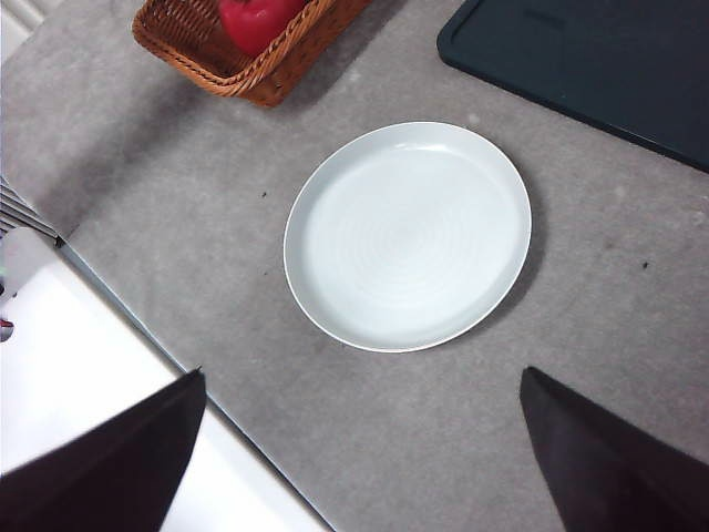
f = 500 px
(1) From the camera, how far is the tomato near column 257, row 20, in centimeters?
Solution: It's about 44.5 cm away.
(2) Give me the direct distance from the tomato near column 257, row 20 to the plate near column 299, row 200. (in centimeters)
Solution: My estimate is 17.4 cm.
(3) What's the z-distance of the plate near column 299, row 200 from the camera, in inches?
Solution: Its depth is about 16.0 in.
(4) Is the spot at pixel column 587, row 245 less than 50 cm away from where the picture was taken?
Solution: Yep.
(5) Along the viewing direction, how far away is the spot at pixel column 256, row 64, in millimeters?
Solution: Maybe 412 mm.
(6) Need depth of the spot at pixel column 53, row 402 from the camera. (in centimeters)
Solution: Approximately 43.1 cm.
